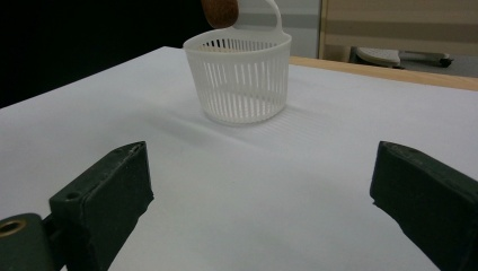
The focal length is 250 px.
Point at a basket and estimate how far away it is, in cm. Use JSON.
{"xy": [239, 79], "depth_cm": 27.5}
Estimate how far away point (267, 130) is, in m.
0.304
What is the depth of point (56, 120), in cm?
39.3
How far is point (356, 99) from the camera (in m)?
0.338
